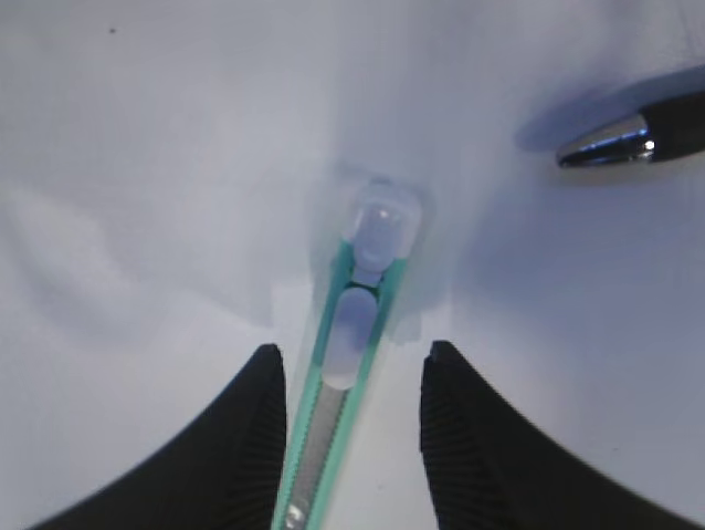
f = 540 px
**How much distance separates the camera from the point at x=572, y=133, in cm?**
approximately 11.1 cm

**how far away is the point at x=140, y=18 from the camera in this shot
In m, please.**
approximately 0.114 m

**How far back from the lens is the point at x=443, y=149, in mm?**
approximately 117 mm

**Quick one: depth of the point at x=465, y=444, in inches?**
approximately 3.3 in

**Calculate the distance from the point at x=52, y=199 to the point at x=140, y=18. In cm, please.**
approximately 5.3 cm

